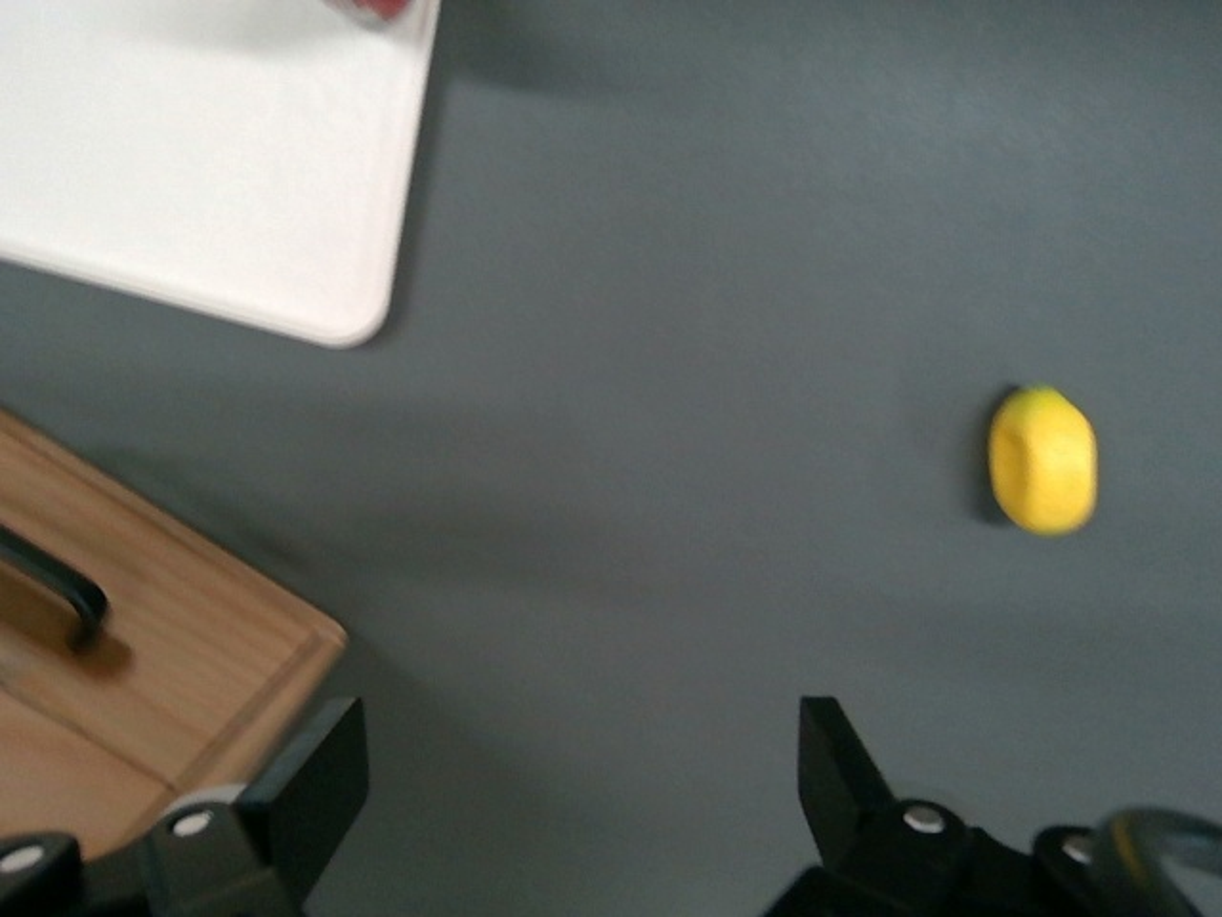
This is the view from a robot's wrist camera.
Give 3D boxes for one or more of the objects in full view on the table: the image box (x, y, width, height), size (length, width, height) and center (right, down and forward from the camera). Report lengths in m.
yellow lemon: [989, 388, 109, 147], [0.079, 0.044, 0.053], [0.244, -0.002, 0.419] m

